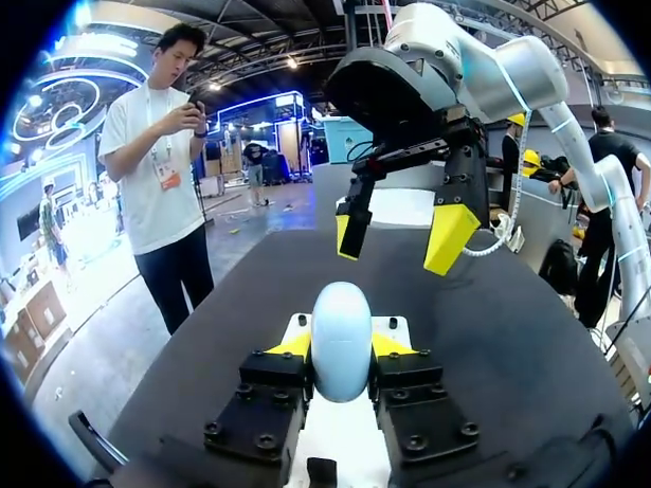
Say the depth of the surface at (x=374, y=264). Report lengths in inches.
17.3 in or so.
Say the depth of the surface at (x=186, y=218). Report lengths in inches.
29.7 in or so.
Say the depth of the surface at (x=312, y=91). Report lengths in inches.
211.4 in or so.
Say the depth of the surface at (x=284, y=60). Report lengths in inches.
188.9 in or so.
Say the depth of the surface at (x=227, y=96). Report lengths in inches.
211.8 in or so.
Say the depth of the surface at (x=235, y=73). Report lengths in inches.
194.0 in or so.
